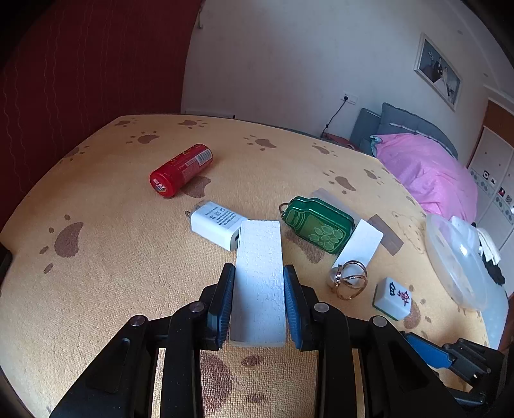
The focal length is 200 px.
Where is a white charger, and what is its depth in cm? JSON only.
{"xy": [214, 226], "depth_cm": 15.6}
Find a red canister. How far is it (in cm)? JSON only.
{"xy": [181, 170], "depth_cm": 19.8}
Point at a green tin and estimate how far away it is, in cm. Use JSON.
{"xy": [317, 225], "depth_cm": 17.8}
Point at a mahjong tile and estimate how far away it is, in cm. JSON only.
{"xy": [393, 297], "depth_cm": 14.1}
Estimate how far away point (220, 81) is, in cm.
125.9
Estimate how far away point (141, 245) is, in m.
0.149
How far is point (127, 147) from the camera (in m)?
0.263
